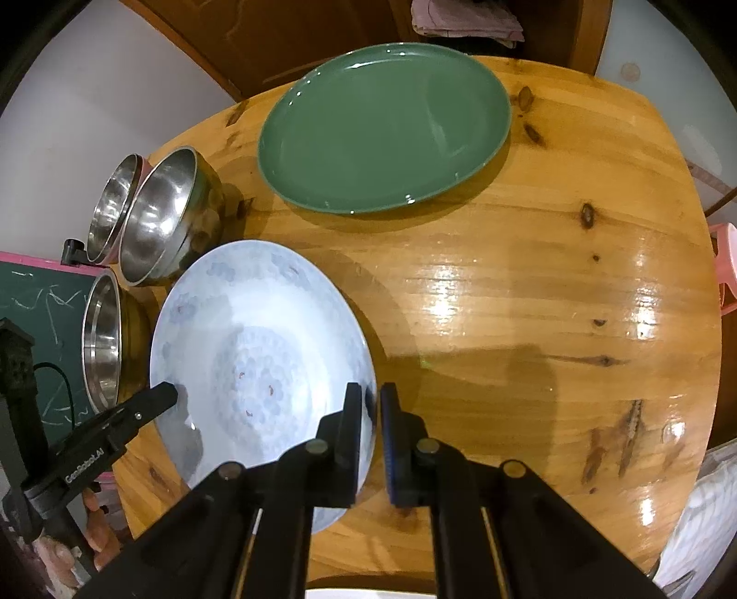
Does the camera see the surface at (297, 360) from a shorter distance than the surface at (480, 453)? Yes or no?
no
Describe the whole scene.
A shiny, knotty wooden table holds a green plate at the top and a white plate with a faint bluish pattern on the left. Metal bowls sit along the table's left side, and a black gripper reaches in from the bottom with its fingertips at the white plate's rim. Around the table are a brown wooden cabinet, a chalkboard with scribbles, and part of a person's hand.
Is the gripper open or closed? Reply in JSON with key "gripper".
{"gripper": "nearly closed"}
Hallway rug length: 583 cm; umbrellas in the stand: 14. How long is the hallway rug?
583 cm
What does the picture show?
A black gripper is at the edge of a pale plate on a wooden table, with a green plate and metal bowls nearby.
